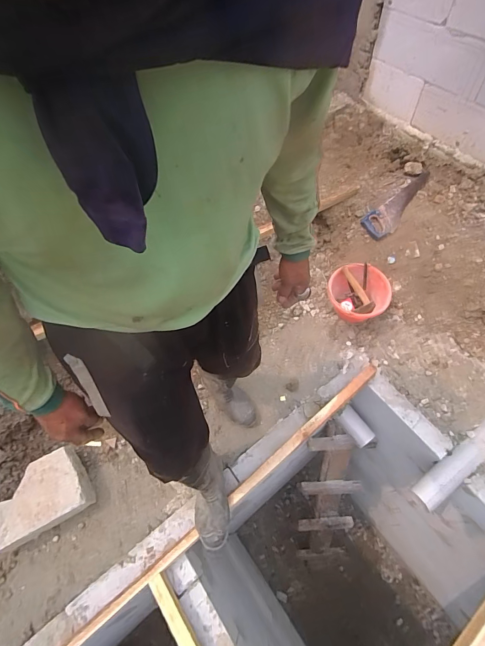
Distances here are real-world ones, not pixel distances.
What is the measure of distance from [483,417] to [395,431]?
0.311 meters

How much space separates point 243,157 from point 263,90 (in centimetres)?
4.7

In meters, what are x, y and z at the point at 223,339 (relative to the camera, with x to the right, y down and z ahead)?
(-0.033, 0.029, 0.611)

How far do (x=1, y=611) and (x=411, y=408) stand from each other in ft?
4.587

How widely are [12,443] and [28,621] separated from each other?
49.3 centimetres

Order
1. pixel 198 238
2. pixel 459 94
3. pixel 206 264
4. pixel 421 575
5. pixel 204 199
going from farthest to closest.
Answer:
pixel 421 575 > pixel 459 94 > pixel 206 264 > pixel 198 238 > pixel 204 199

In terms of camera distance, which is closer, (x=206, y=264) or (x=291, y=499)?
(x=206, y=264)

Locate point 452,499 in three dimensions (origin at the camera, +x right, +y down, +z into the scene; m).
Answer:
(0.748, 0.624, 1.162)

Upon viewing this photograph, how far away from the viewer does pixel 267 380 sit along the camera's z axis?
129.2 cm

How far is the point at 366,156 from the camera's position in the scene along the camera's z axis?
159.7 centimetres

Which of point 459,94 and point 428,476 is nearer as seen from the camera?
point 428,476

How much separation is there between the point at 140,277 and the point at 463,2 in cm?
156.2

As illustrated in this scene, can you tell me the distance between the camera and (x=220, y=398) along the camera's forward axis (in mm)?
1176

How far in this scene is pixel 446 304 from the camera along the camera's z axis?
1310 mm

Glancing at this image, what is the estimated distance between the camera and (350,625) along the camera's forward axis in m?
1.974

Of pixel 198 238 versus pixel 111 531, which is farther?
pixel 111 531

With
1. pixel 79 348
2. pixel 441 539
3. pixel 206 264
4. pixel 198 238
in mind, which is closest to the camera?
pixel 198 238

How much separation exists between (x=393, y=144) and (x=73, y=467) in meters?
1.900

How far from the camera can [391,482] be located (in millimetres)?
1492

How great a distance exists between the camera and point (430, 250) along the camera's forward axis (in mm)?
1358

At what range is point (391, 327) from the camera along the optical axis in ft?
4.508

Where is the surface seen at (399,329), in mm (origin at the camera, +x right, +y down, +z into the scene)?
(658, 27, 1360)

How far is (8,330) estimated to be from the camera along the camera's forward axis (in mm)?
432
